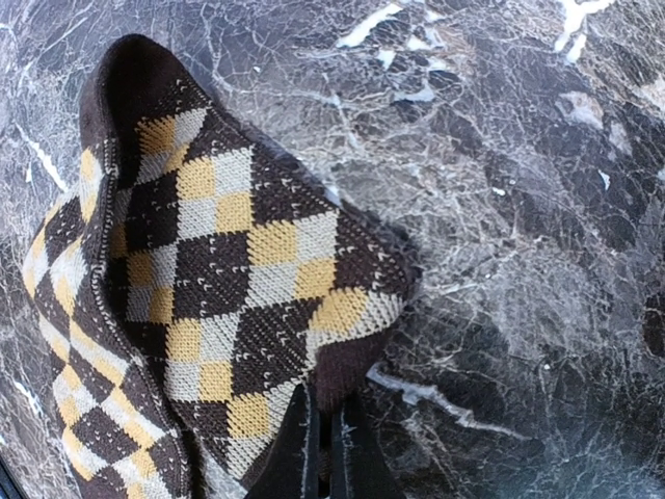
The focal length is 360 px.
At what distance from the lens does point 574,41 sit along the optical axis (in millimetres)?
83

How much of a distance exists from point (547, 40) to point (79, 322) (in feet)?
0.561

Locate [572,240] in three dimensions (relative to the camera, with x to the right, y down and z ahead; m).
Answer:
(0.069, -0.002, 0.082)

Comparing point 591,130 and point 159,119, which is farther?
point 159,119

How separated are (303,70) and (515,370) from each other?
11.0cm

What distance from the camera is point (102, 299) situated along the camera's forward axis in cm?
8.1

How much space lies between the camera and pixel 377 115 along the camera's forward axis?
0.098m

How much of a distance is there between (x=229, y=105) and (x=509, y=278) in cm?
10.2

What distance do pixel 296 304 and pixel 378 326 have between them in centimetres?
2.4

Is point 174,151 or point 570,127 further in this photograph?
point 174,151

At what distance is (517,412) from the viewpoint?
0.082 meters

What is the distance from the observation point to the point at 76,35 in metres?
0.143

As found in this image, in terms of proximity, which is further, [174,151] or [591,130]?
[174,151]

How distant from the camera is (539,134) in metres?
0.086

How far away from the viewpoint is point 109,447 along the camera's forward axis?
0.108m

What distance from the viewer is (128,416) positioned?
105mm

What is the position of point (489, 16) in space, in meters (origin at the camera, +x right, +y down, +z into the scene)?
(0.055, -0.076, 0.091)

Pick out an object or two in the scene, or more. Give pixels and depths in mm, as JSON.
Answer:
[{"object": "tan-diamond sock", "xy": [230, 270], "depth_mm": 99}]
